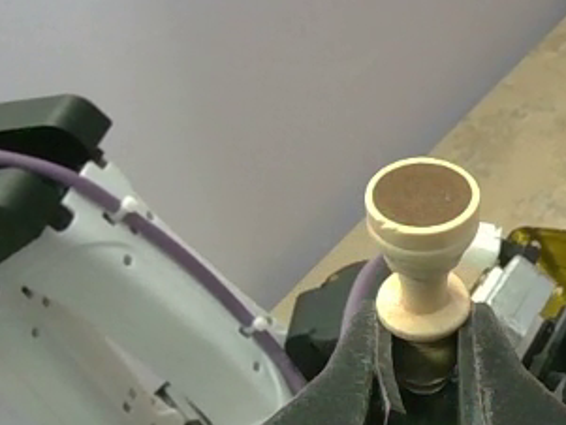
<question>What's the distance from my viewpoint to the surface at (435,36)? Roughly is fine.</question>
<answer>95 centimeters</answer>
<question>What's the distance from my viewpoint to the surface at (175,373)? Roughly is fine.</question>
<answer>44 centimeters</answer>
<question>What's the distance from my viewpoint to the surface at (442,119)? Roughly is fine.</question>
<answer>98 centimeters</answer>
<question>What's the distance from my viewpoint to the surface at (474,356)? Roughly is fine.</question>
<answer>11 centimeters</answer>
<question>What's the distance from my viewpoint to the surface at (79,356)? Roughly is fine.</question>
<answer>46 centimeters</answer>
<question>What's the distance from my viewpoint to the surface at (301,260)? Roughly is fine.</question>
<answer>94 centimeters</answer>
